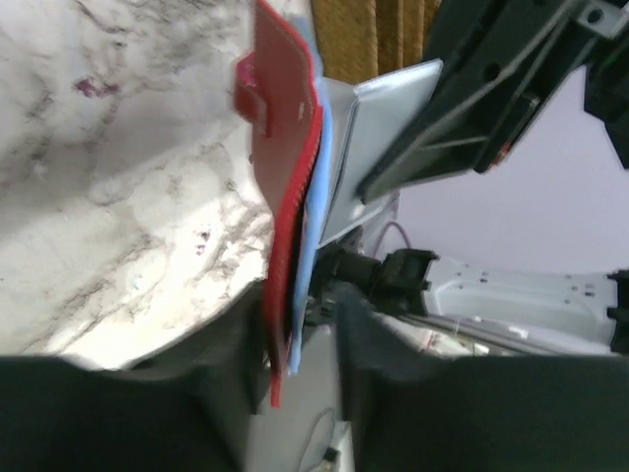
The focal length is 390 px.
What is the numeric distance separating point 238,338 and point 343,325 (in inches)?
1.04

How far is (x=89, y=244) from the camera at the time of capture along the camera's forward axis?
0.216 metres

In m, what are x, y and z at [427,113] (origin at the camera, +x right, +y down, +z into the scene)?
(0.054, -0.058, 0.184)

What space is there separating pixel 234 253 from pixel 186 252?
6.3 cm

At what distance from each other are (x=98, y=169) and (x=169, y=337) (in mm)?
142

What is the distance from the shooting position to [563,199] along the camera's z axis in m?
0.675

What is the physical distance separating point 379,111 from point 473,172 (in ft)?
2.080

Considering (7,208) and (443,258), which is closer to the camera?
(7,208)

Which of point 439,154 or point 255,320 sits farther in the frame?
point 439,154

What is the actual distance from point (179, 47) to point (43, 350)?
19.1 cm

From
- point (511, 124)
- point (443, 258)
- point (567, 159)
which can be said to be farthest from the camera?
point (567, 159)

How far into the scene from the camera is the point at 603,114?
0.242 m

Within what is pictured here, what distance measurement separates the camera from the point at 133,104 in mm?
220

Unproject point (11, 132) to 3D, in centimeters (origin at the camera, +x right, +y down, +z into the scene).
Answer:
(-13.2, -4.5, 17.0)

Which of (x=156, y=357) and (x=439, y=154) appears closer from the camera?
(x=156, y=357)

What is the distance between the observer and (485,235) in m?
0.767

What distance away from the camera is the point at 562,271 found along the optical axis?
72.4cm

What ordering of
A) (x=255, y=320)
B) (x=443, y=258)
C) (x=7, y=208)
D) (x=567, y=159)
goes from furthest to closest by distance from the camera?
1. (x=567, y=159)
2. (x=443, y=258)
3. (x=7, y=208)
4. (x=255, y=320)

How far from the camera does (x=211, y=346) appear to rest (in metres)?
0.083

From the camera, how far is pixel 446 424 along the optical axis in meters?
0.030

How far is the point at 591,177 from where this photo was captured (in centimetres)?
64.2

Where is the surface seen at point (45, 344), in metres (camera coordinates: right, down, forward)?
(-0.144, 0.058, 0.206)

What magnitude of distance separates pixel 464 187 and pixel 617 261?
0.963 ft
